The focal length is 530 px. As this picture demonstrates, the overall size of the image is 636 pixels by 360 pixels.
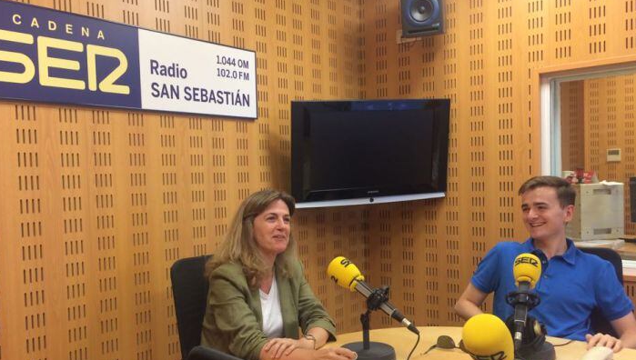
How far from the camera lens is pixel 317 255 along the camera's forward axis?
3.98 meters

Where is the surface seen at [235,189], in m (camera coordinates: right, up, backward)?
(-0.53, -0.06, -3.39)

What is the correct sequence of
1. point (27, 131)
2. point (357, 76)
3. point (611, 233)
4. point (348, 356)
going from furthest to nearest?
point (357, 76) > point (611, 233) > point (27, 131) > point (348, 356)

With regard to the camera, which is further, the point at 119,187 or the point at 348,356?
the point at 119,187

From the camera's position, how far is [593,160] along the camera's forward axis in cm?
420

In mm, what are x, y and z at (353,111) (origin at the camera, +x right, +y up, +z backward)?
(244, 472, -3638)

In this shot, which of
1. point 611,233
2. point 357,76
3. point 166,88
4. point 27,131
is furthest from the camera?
point 357,76

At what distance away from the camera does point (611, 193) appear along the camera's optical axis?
3573 millimetres

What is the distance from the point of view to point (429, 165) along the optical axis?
3913mm

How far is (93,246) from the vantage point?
2.66 meters

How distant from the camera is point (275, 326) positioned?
237 centimetres

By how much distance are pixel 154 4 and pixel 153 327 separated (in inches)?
70.6

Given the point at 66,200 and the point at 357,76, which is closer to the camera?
the point at 66,200

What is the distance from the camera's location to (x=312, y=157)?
3.56 m

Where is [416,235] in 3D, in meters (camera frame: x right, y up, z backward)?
(0.78, -0.44, -4.19)

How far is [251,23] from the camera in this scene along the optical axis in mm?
3510

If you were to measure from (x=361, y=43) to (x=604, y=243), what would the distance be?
2355 mm

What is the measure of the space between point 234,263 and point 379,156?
5.79 ft

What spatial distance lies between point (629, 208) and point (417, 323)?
1734 mm

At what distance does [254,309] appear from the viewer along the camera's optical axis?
7.45 ft

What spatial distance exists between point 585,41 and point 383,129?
140cm

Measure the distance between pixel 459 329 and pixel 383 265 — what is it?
6.94 ft

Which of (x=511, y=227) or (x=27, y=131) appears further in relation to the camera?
(x=511, y=227)
